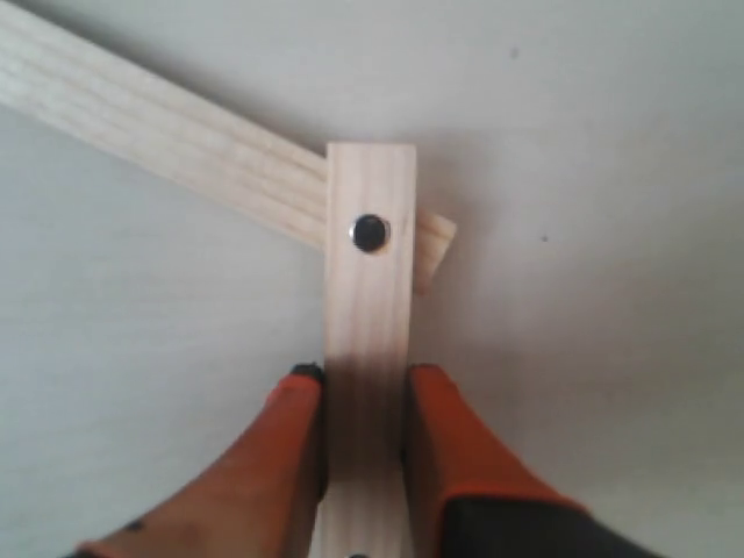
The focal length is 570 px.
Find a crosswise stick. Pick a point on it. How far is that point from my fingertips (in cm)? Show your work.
Where the fingertips would meet: pixel (367, 407), depth: about 12.0 cm
Crosswise stick: pixel (61, 80), depth: about 10.8 cm
Forward = object depth - fingertip depth = 10.8 - 12.0 = -1.2 cm
Right of the fingertips: about -5.7 cm
Down from the fingertips: about -6.5 cm
Distance = sqrt(forward^2 + right^2 + down^2) = sqrt((-1.2)^2 + (-5.7)^2 + (-6.5)^2) = 8.7 cm
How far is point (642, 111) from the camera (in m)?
0.15
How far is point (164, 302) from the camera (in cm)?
12.5
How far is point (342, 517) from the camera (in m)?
0.07
